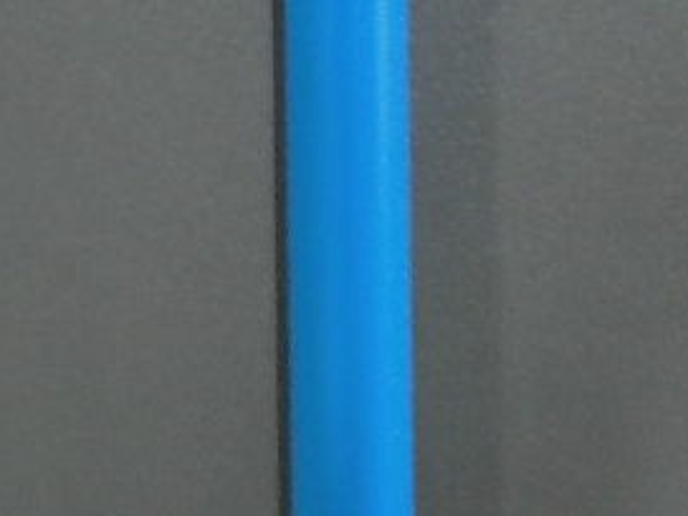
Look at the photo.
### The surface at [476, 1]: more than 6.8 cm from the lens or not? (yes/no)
Yes

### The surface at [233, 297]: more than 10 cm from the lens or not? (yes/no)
Yes

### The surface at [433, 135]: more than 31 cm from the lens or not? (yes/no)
No

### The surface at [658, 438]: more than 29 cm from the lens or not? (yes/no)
No

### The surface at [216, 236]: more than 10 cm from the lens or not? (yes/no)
Yes

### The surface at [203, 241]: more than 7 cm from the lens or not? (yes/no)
Yes

